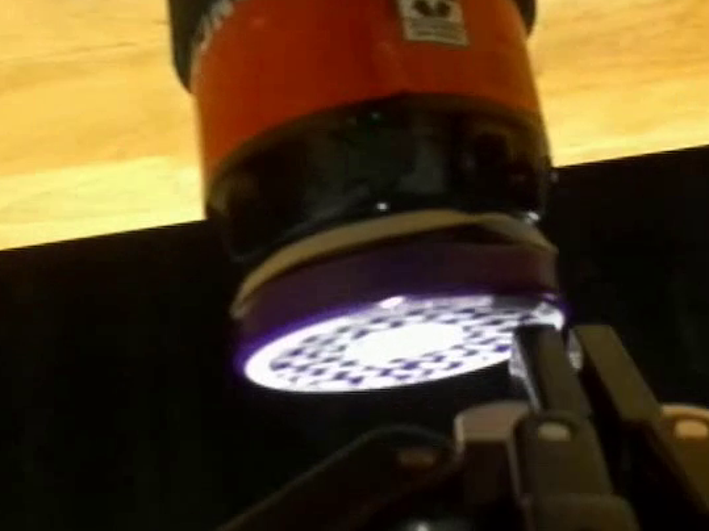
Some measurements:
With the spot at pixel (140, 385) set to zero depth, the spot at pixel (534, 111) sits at -58.5 cm.
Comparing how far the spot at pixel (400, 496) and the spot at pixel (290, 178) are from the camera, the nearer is the spot at pixel (400, 496).
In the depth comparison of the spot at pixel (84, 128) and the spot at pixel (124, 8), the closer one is the spot at pixel (124, 8).
